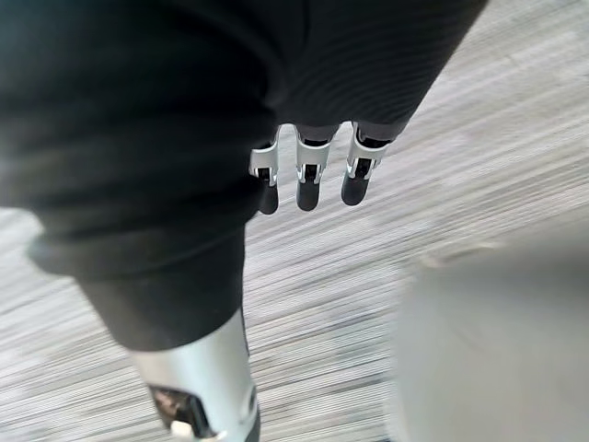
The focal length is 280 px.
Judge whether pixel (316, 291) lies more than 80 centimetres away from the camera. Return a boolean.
False
